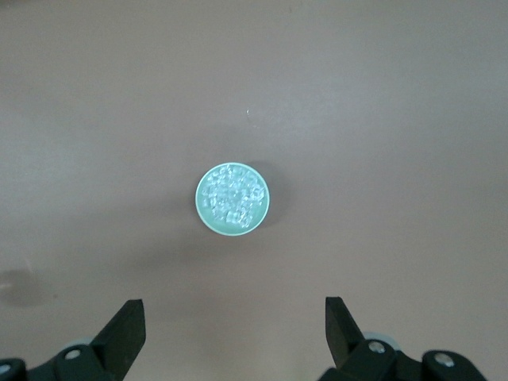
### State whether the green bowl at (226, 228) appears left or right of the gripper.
left

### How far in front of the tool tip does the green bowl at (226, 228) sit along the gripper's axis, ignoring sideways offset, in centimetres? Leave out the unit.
41.2

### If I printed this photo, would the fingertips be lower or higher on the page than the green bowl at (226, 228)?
lower

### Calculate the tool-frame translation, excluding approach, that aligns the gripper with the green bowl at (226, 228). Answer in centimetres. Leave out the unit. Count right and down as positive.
[-4.0, 5.7]

